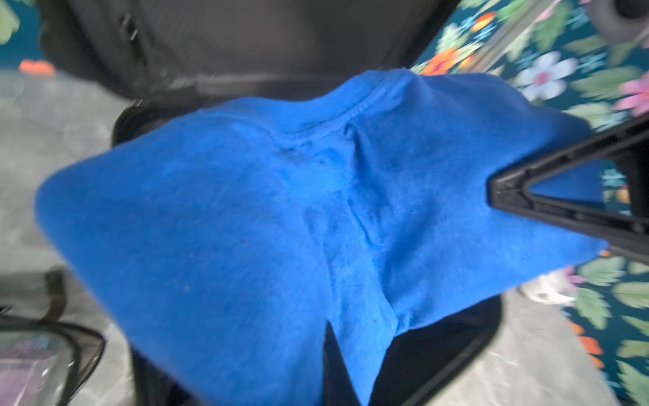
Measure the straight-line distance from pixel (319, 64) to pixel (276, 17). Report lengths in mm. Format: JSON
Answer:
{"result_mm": 74}
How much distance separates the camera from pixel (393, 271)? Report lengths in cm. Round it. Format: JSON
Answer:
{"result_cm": 14}
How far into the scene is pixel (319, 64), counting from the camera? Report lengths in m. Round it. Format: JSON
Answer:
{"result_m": 0.29}
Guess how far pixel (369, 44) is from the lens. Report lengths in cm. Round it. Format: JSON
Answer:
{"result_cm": 28}
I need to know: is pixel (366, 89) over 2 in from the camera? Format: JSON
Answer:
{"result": true}
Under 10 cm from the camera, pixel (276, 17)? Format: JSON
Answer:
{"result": false}
